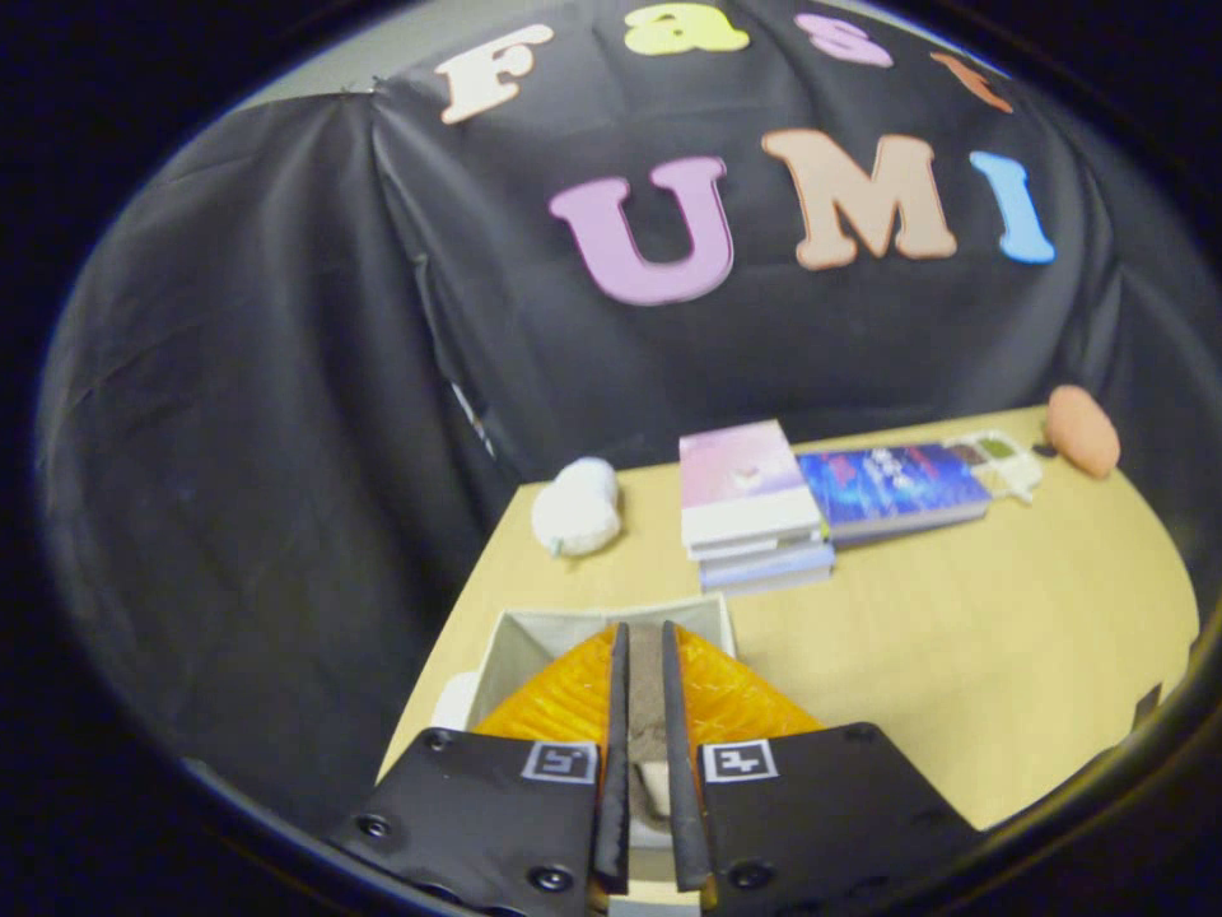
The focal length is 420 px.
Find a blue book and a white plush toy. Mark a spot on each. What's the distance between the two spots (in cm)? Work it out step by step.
Blue book: pixel (894, 488), depth ≈ 48.7 cm
White plush toy: pixel (577, 506), depth ≈ 57.4 cm
Offset across the image ≈ 42.4 cm
Depth offset = 57.4 - 48.7 = 8.7 cm
Distance = √(offset across the image² + depth offset²) = √(42.4² + 8.7²) = 43.3 cm
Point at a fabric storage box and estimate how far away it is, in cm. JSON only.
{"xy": [544, 631], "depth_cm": 32.7}
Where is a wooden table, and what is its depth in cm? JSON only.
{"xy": [976, 636], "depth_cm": 31.7}
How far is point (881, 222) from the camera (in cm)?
51.0
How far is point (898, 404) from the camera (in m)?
0.748
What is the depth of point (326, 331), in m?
0.496
